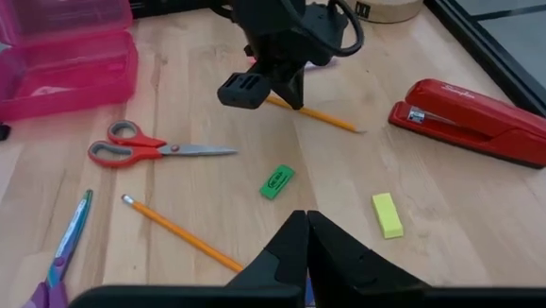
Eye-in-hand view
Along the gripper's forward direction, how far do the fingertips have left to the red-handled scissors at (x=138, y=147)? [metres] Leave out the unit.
0.281
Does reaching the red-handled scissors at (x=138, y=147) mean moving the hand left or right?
left
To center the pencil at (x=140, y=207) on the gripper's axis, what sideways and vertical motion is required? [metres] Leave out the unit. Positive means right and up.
-0.164, -0.107
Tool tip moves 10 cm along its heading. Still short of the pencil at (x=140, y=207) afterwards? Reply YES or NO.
YES
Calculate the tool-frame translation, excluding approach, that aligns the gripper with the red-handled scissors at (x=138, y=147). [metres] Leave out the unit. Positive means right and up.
-0.187, -0.056
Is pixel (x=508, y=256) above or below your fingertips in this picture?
below
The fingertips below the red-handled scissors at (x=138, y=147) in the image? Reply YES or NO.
YES
